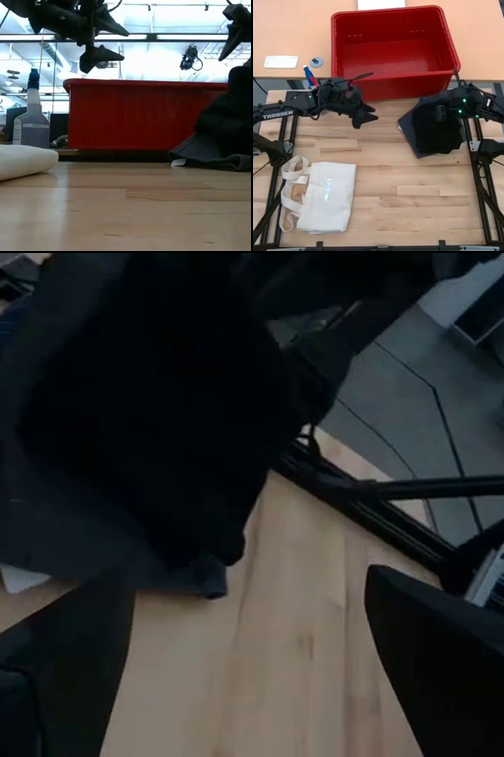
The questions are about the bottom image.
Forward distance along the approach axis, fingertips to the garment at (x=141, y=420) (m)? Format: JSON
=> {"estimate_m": 0.243}
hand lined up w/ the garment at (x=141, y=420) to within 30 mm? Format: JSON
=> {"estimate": false}
